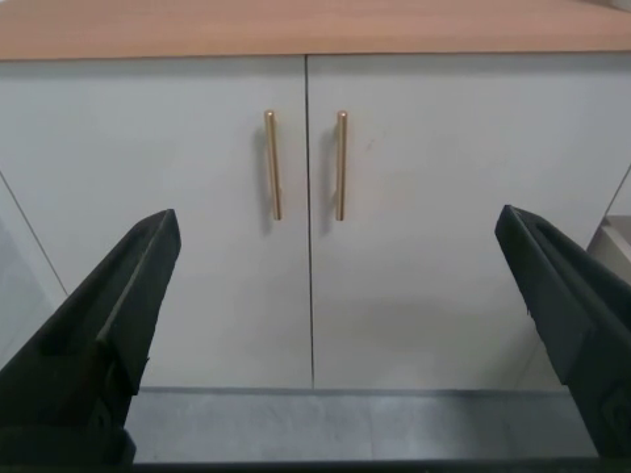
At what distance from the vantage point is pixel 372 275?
650mm

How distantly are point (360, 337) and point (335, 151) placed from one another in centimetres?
36.9

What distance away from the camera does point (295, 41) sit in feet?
1.402

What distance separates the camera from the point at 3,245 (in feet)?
1.908

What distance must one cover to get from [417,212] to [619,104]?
0.844ft

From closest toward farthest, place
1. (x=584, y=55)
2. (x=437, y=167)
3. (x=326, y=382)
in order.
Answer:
(x=584, y=55)
(x=437, y=167)
(x=326, y=382)

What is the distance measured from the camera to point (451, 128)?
0.495m

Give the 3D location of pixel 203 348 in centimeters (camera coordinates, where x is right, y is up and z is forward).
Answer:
(-20.6, -20.4, 76.0)

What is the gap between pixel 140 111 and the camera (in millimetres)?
473

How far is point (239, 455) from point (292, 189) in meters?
0.593

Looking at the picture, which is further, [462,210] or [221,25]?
[462,210]

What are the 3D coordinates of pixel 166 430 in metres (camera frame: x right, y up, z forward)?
(-0.319, -0.412, 0.881)

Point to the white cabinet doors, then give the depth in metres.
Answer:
(192, 225), 0.581 metres

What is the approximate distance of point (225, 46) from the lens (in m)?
0.425

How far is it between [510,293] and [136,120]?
59.7 centimetres

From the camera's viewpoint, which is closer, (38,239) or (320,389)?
(38,239)

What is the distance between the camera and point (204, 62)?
0.438m

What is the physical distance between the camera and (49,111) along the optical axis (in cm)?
47.2
